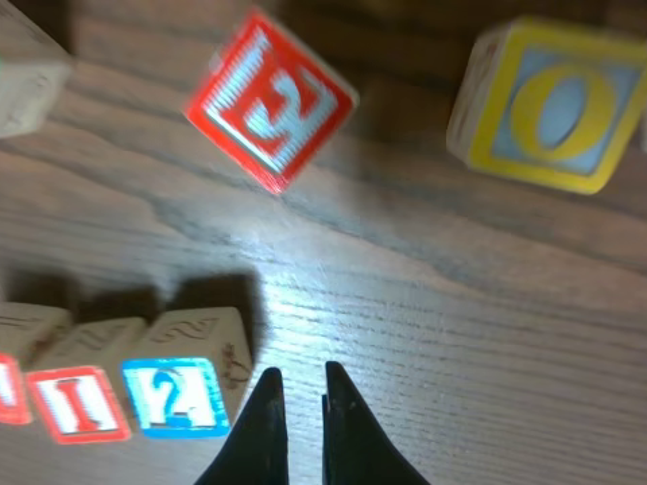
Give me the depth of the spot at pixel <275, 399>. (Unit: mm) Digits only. 78
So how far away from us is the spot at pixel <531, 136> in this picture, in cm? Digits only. 9.5
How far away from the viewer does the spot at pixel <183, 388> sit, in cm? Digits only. 12.7
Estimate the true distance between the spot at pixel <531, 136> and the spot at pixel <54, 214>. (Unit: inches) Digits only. 5.8
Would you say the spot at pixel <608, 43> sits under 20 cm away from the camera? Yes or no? yes
